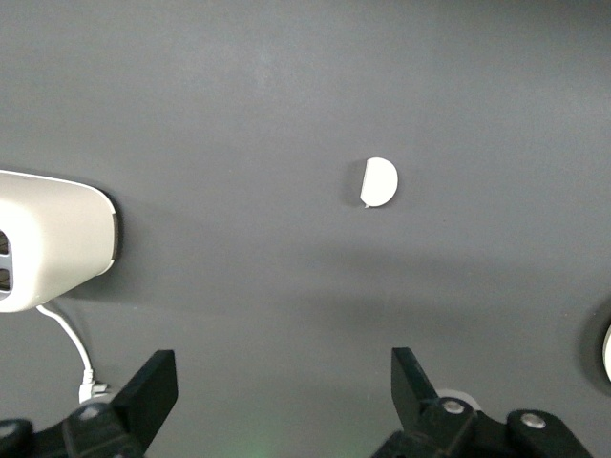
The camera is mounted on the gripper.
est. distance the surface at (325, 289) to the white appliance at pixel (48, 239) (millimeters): 347
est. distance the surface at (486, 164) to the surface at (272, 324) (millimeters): 378
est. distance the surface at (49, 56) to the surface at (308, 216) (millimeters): 409
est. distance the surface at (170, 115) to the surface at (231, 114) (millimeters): 84
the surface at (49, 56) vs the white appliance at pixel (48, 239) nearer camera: white appliance at pixel (48, 239)
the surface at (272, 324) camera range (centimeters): 56.0
